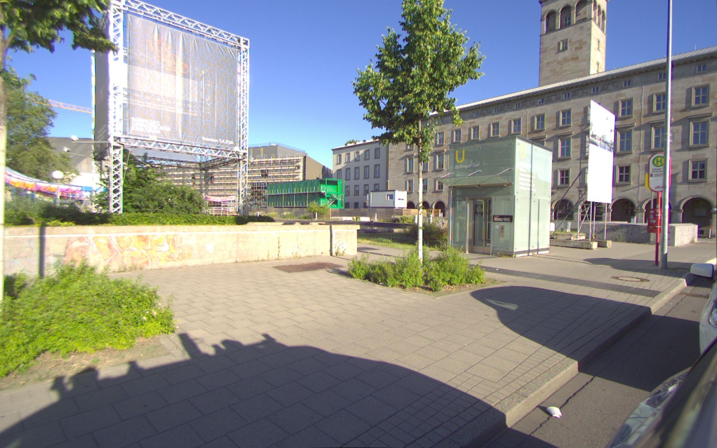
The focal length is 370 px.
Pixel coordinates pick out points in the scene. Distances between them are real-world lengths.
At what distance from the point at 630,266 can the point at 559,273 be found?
11.6 feet

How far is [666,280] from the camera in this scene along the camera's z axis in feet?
28.6

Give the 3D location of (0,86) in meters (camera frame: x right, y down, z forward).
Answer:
(-3.62, -1.31, 3.80)

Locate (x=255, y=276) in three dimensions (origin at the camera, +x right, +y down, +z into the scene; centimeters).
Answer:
(-203, 112, 763)

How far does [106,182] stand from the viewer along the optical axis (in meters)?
15.0

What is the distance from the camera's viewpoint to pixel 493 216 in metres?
13.8

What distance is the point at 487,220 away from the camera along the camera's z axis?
15512 millimetres

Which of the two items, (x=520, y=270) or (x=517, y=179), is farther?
(x=517, y=179)

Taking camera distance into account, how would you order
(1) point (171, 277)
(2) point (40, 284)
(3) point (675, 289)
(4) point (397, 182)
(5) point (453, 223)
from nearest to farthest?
1. (2) point (40, 284)
2. (1) point (171, 277)
3. (3) point (675, 289)
4. (5) point (453, 223)
5. (4) point (397, 182)

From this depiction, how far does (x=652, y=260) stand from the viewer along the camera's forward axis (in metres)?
12.8

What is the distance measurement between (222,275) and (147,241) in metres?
1.96

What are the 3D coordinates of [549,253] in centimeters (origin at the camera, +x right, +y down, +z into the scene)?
(751, 125, 1421)

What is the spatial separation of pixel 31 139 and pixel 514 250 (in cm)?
7074

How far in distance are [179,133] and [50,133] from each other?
69136mm

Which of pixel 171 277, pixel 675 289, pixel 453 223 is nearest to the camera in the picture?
pixel 171 277

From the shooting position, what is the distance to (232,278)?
7.25 m

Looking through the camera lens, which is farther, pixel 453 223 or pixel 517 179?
pixel 453 223

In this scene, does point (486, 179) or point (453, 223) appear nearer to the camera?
point (486, 179)

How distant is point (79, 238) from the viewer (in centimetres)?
728

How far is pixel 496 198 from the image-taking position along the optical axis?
13.9m

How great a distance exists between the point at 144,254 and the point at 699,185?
5623cm

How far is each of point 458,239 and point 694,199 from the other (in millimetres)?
48341

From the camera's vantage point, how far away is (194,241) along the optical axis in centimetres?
876
